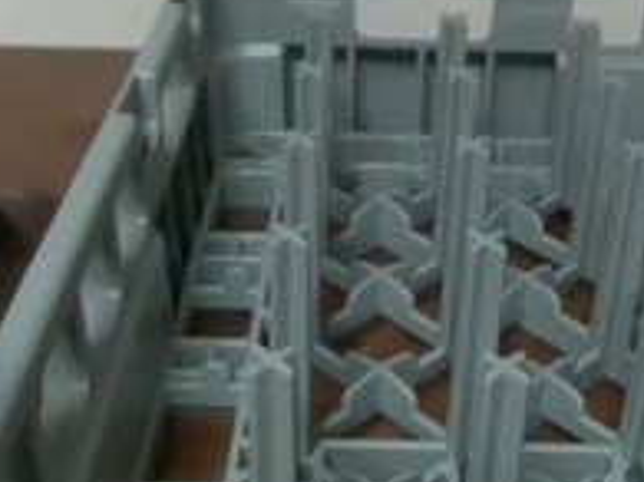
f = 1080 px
lens-to-pixel x=450, y=219 distance ... 41.2 cm
farther from lens, pixel x=493, y=404 or pixel x=417, y=262 ... pixel x=417, y=262
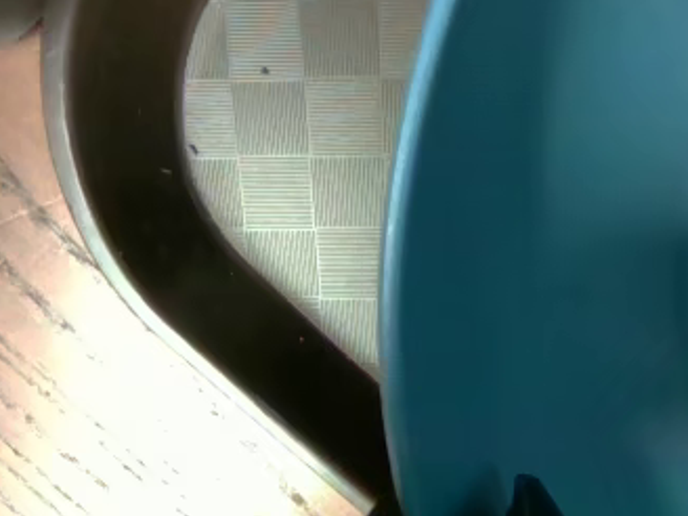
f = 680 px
lens-to-pixel x=196, y=275 distance ... 12.2 cm
farther from lens, pixel x=126, y=315 or pixel x=621, y=74 ... pixel x=126, y=315
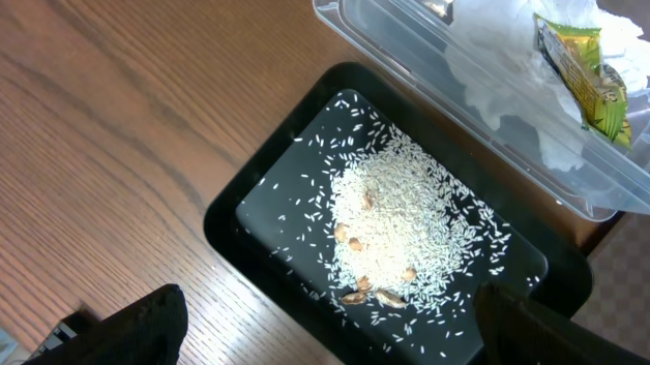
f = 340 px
lens-to-pixel x=277, y=331 distance ... 30.4 cm
